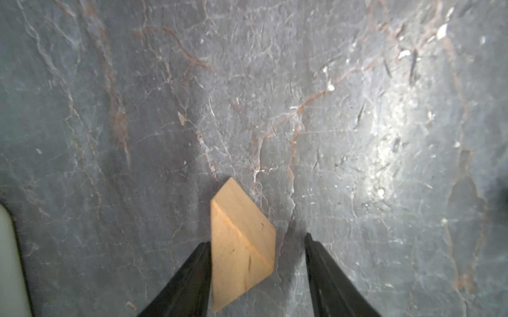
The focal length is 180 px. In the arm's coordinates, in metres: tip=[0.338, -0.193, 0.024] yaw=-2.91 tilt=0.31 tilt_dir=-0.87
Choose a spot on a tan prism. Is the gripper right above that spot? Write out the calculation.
Tan prism: at (241, 247)
Spot straight below the gripper: (256, 254)
Offset right in the image ~ -0.004 m
Offset up in the image ~ 0.016 m
Image right, in the arm's axes = (cos(yaw), sin(yaw)) = (cos(-2.91), sin(-2.91)) = (-0.973, -0.230)
Image up, in the arm's axes = (-sin(yaw), cos(yaw)) = (0.230, -0.973)
Move = offset right * image right + offset up * image up = -0.004 * (-0.973, -0.230) + 0.016 * (0.230, -0.973) = (0.008, -0.015) m
New position = tip + move = (0.338, -0.193) + (0.008, -0.015) = (0.346, -0.208) m
Distance to move = sqrt(0.008**2 + (-0.015)**2) = 0.017 m
Lined up (within 0.02 m)? 0.017 < 0.02, so yes
